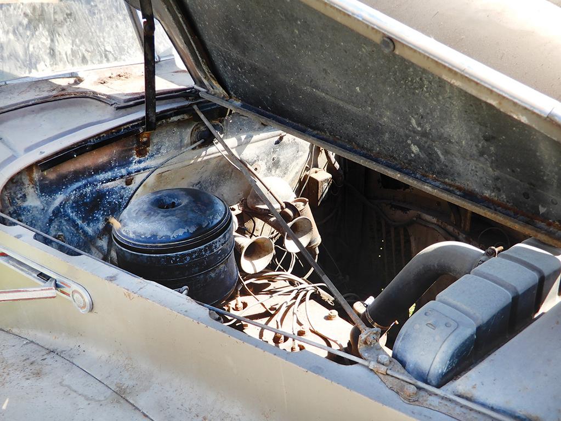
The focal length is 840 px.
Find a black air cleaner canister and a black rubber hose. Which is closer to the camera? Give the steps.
Black air cleaner canister: at (180, 242), depth ≈ 190.1 cm
Black rubber hose: at (419, 280), depth ≈ 170.6 cm
Depths: 170.6 < 190.1
Closer to the camera: black rubber hose
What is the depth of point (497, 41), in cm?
141.6
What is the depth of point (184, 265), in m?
1.932
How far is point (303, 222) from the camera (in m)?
2.337
